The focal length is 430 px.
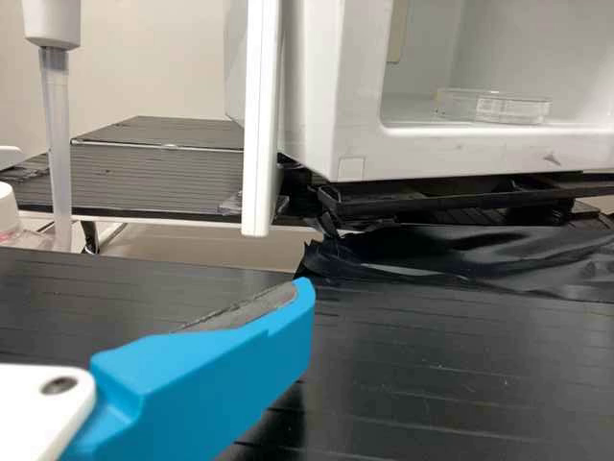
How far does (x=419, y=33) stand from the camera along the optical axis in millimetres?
561

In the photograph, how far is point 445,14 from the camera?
555 millimetres

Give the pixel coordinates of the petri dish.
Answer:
(494, 107)

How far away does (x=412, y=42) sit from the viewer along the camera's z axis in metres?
0.565
